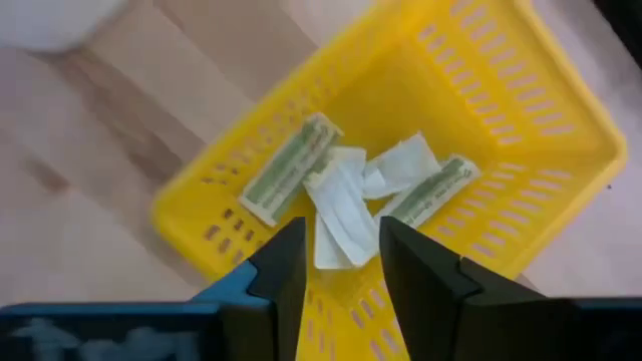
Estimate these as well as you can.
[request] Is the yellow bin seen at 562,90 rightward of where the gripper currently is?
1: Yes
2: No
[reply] 1
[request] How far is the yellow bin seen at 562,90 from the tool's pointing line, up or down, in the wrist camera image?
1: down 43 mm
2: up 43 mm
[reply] 2
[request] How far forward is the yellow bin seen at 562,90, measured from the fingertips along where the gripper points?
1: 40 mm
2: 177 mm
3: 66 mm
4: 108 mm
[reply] 1
